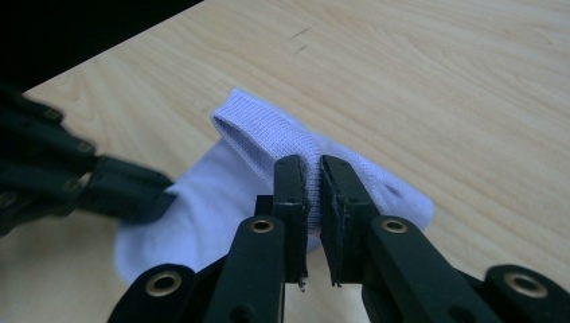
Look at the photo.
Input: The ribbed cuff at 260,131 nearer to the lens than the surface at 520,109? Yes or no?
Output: Yes.
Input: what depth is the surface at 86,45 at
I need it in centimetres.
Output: 37.5 cm.
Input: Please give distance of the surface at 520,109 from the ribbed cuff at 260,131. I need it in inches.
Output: 6.7 in.
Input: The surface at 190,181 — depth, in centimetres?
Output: 17.5 cm.
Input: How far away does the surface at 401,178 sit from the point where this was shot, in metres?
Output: 0.165 m.
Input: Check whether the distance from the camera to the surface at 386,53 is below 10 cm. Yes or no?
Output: No.
